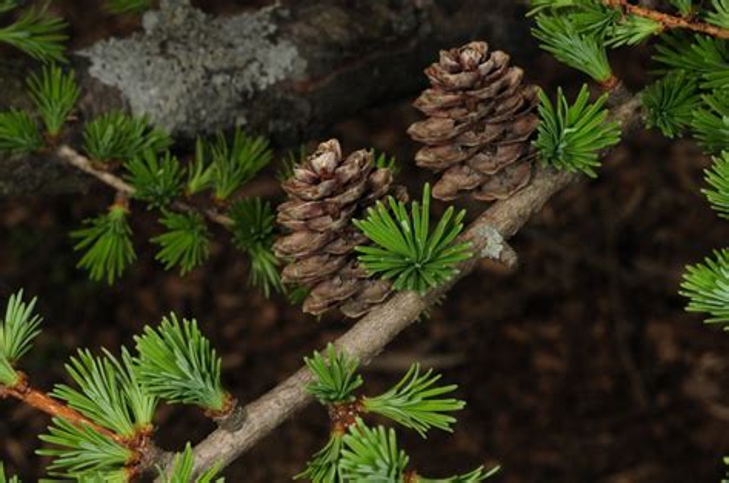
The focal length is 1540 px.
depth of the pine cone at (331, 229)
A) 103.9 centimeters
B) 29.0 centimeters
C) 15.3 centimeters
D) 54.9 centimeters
B
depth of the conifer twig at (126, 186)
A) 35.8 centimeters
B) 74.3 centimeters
A
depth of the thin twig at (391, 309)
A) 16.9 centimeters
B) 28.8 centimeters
B
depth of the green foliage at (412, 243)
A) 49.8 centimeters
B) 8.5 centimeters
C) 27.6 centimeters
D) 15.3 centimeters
C
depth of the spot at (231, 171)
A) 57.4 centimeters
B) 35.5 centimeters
B
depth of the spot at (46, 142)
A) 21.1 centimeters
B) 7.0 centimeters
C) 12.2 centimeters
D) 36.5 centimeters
D
